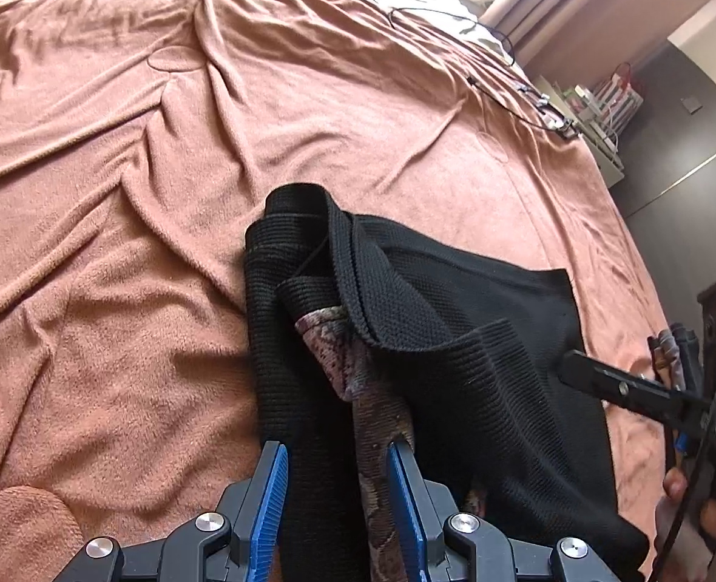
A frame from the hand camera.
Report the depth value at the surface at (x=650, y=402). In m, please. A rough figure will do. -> 0.16m
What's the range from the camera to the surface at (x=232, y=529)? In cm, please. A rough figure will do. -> 7cm
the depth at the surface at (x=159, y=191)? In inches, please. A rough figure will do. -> 7in
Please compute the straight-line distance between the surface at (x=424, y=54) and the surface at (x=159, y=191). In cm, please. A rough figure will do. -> 41cm
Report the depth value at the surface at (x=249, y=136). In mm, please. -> 241mm
